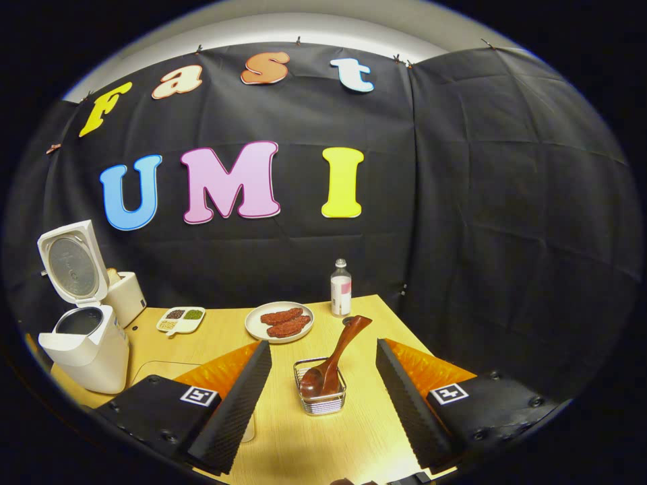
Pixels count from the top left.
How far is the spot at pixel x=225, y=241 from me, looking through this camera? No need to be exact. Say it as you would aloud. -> seventy-one centimetres
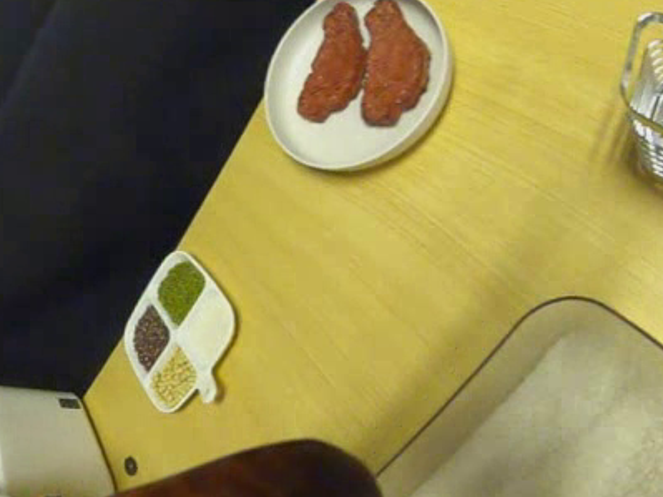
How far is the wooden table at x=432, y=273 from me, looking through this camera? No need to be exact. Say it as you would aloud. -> forty-three centimetres
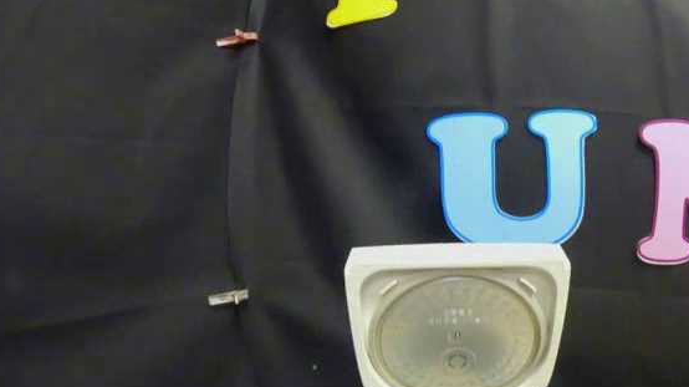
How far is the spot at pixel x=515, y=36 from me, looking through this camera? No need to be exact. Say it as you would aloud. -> seventy centimetres
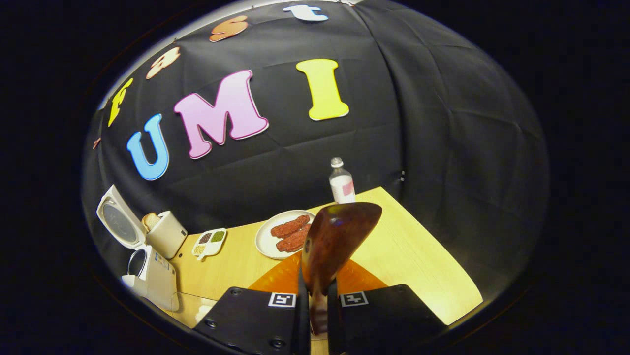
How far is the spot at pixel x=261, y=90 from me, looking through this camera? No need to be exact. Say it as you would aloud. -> forty-five centimetres
